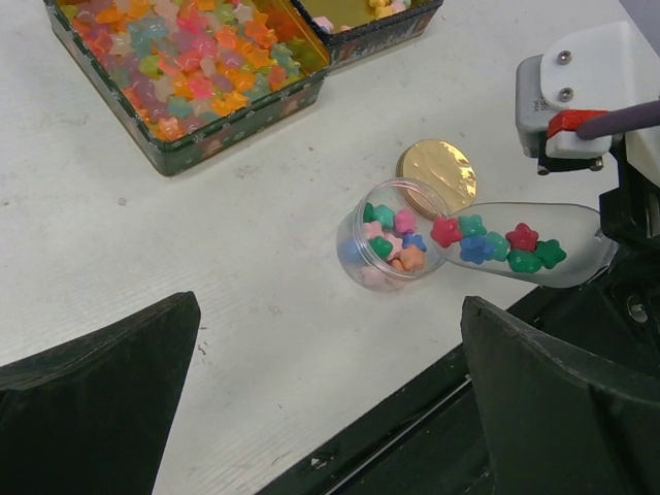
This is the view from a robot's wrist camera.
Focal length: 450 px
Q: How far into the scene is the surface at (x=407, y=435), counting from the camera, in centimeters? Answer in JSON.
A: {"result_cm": 36.2}
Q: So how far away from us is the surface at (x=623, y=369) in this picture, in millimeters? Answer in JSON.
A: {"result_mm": 84}
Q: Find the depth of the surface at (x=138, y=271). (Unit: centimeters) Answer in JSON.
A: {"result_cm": 33.8}
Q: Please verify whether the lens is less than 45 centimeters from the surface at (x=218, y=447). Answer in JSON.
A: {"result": true}
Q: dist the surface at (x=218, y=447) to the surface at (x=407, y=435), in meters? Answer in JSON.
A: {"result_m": 0.151}
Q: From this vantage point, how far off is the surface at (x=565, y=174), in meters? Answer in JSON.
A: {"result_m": 0.501}
